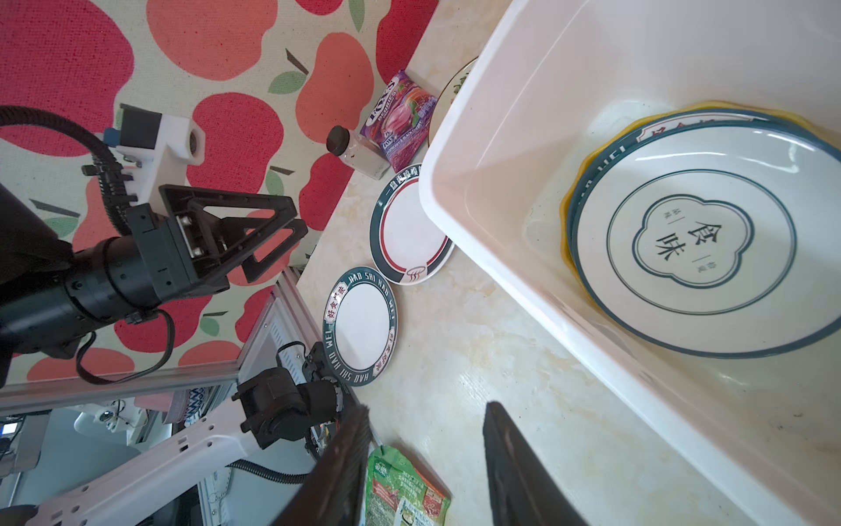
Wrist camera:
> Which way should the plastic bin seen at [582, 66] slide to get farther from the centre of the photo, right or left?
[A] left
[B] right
B
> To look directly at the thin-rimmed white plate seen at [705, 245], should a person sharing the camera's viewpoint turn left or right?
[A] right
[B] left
A
